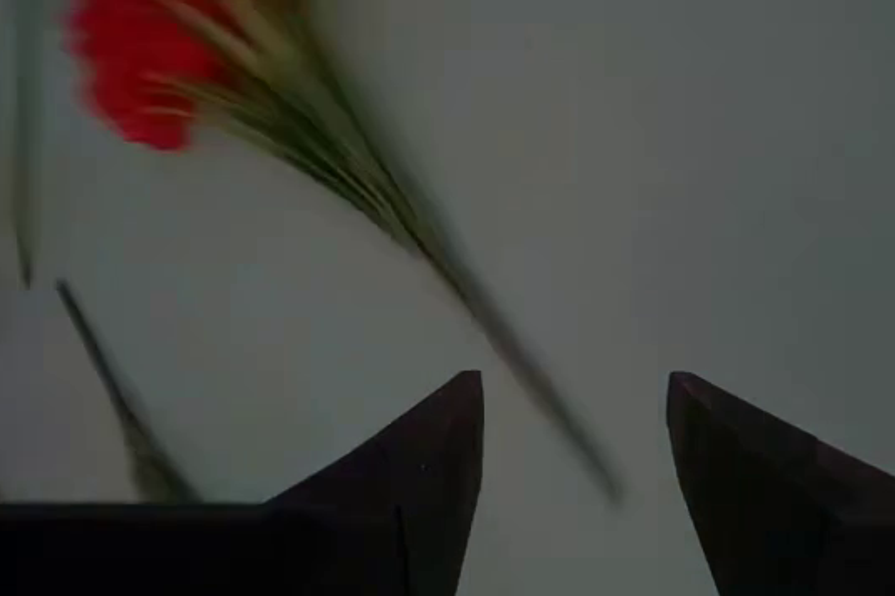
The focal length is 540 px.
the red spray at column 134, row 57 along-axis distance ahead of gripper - 146 mm
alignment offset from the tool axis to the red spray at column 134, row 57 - left by 173 mm, up by 72 mm
